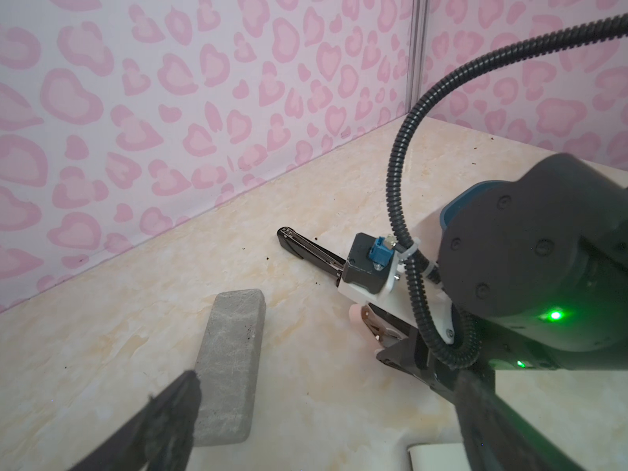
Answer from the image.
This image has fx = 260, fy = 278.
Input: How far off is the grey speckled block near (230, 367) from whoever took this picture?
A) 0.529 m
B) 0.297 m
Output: B
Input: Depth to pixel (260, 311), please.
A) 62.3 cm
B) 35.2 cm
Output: B
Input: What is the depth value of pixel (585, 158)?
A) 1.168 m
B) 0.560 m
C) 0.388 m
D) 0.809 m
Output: B
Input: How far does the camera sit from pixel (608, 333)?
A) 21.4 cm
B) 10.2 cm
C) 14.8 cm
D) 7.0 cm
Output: B
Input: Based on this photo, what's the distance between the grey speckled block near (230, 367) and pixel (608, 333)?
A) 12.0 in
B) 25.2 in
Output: A
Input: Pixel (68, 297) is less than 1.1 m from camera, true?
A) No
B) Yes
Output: B
